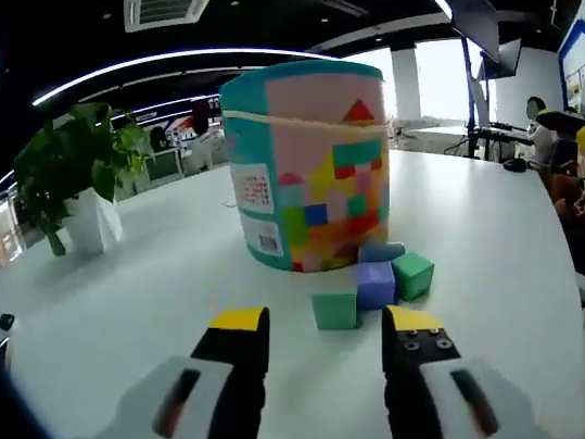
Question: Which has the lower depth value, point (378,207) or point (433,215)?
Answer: point (378,207)

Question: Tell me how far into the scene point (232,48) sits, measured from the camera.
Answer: around 319.8 cm

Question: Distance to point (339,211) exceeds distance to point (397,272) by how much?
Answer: around 3.4 cm

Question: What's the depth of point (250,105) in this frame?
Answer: around 18.0 cm

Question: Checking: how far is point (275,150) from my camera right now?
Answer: around 18.8 cm

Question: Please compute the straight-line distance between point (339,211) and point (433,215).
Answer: around 19.5 cm

